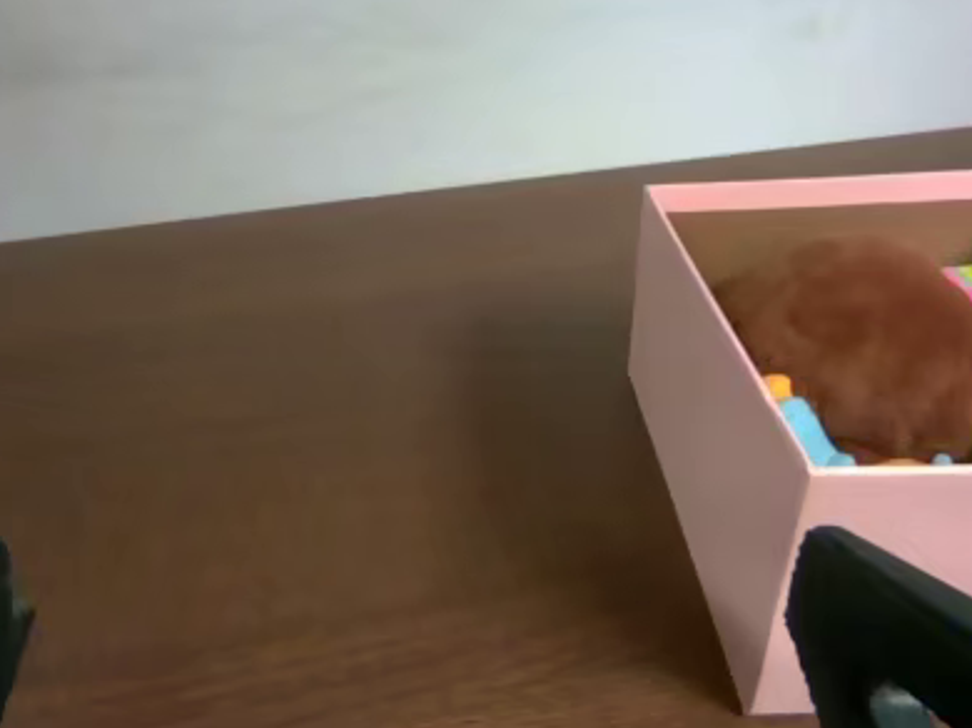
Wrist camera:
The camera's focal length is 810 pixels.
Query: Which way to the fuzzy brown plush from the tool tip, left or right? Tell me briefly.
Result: I'd say right.
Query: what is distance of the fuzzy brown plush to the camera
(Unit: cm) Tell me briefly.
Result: About 31.4 cm.
